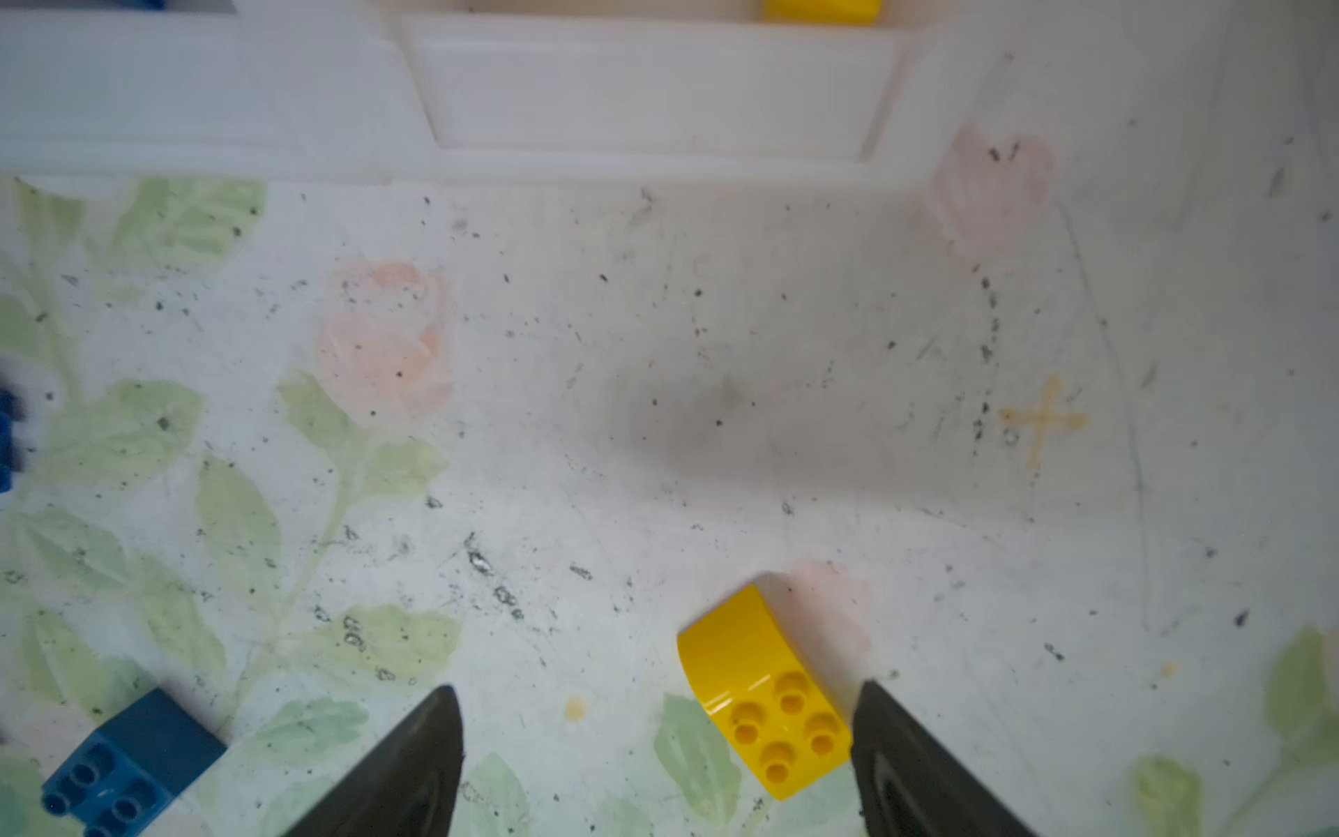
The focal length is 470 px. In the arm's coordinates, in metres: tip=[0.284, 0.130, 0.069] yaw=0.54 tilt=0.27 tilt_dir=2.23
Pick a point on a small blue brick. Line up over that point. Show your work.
Small blue brick: at (150, 751)
Going straight down, the gripper lands at: (667, 553)
Gap right in the picture ≈ -0.174 m
Gap up in the picture ≈ -0.061 m
Picture right, in the arm's axes = (cos(yaw), sin(yaw)) = (cos(0.54), sin(0.54)) = (0.858, 0.514)
Picture up, in the arm's axes = (-sin(yaw), cos(yaw)) = (-0.514, 0.858)
Move = gap right × picture right + gap up × picture up = -0.174 × (0.858, 0.514) + (-0.061) × (-0.514, 0.858) = (-0.118, -0.142) m
Goal = tip + move = (0.284, 0.130) + (-0.118, -0.142) = (0.166, -0.012) m
Length of the move = √((-0.118)² + (-0.142)²) = 0.185 m
Lined up to begin with (within 0.02 m)? 0.185 ≥ 0.02, so no
